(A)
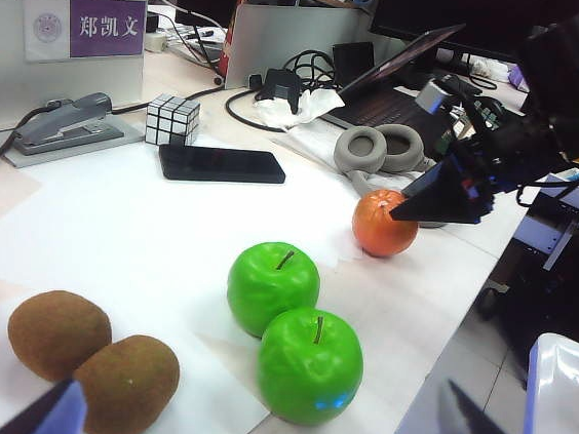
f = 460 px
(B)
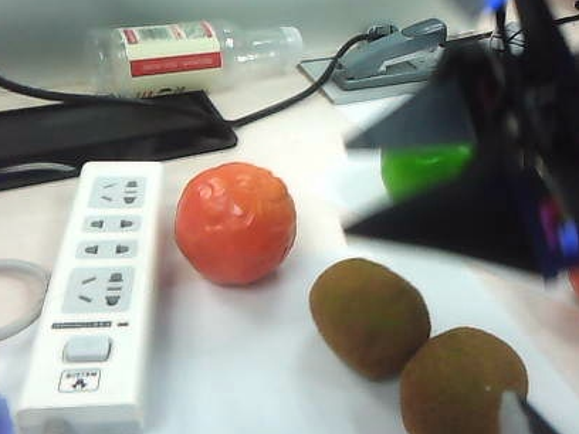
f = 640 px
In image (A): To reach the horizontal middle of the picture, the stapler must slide right.
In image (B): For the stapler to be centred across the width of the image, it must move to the left.
